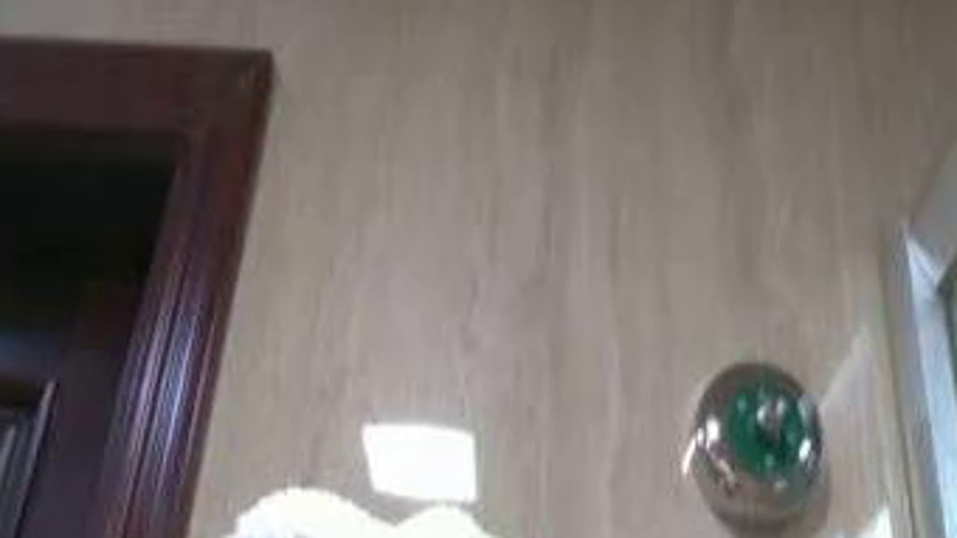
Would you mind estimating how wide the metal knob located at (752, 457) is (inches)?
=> About 3.5 inches.
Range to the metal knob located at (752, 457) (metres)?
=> About 0.646 metres.
